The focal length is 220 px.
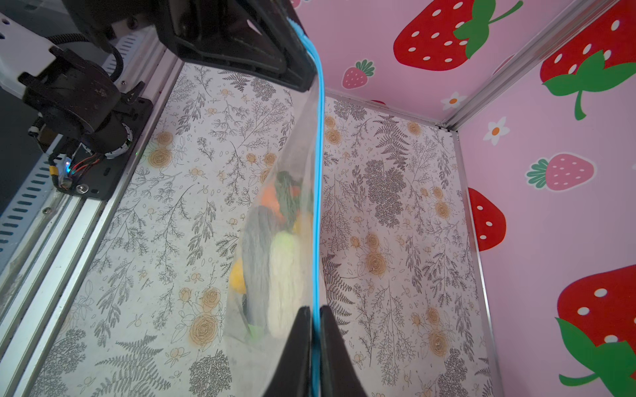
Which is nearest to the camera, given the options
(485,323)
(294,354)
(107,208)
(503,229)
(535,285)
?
(294,354)

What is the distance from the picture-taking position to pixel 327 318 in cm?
8.4

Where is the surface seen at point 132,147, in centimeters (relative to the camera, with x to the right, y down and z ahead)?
(-33.1, -7.8, 40.3)

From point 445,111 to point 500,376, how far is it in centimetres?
60.2

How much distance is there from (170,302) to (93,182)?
224 mm

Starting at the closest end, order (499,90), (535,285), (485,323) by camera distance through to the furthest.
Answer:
1. (535,285)
2. (485,323)
3. (499,90)

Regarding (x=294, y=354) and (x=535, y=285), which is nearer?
(x=294, y=354)

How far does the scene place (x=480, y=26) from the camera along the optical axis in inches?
18.09

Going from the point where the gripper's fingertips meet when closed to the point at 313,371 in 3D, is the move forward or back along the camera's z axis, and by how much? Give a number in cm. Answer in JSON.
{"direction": "back", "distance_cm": 1.9}

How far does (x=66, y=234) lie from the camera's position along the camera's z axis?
1.134ft

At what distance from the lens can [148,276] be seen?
347 millimetres

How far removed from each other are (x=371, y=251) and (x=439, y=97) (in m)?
0.46

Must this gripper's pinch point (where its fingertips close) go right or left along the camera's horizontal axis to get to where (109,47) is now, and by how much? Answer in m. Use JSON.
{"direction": "left", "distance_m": 0.103}

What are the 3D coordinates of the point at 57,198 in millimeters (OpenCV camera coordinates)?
(-405, 8, 349)

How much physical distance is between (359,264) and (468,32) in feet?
1.68

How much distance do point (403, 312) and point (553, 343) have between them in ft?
0.80

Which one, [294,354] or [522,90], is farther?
[522,90]

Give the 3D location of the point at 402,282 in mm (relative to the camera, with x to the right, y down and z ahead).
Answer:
(175, 167, 442)

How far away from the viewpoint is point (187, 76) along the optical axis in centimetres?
49.3

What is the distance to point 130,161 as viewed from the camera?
39.8 centimetres

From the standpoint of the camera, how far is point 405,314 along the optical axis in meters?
0.42

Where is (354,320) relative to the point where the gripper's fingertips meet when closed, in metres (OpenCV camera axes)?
(0.072, 0.161, 0.302)

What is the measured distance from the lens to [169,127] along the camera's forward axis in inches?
17.38

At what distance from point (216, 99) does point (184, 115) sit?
0.246 feet

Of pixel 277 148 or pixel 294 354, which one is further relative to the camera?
pixel 277 148

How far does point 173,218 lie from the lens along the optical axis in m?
0.39

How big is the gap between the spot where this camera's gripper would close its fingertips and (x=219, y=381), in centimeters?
33.6
